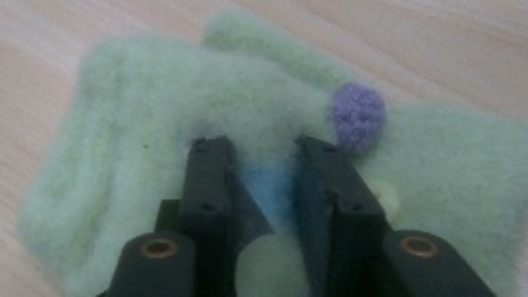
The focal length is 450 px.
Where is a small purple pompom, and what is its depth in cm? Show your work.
Location: (358, 129)
Edge pixels: (331, 117), (385, 117)
Size in pixels = 385 - 331 = 54 px
Real size: about 1.2 cm
Distance = focal length * real size / size in pixels = 450 * 1.2 / 54 = 10.0 cm
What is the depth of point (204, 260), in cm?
7.3
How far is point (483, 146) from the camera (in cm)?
9.7
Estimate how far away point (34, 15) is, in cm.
16.3
